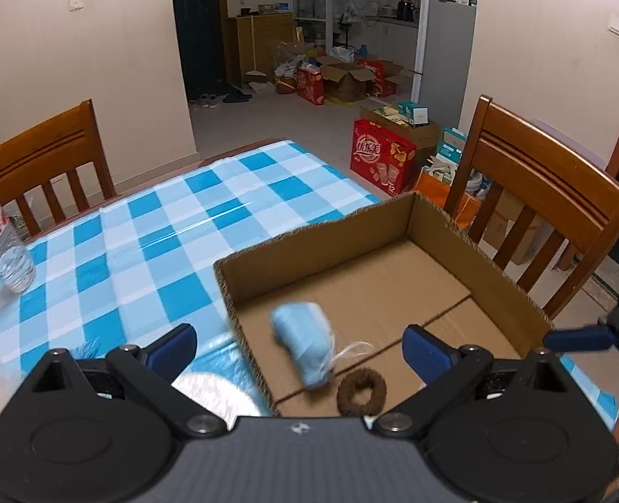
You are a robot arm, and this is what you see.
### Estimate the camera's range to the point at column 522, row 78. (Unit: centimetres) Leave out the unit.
117.0

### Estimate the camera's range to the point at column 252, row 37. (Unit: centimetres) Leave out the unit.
302.4

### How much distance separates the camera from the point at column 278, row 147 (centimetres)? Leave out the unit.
63.4

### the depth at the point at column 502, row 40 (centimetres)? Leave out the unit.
114.3

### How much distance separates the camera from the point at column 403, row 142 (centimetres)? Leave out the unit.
162.0

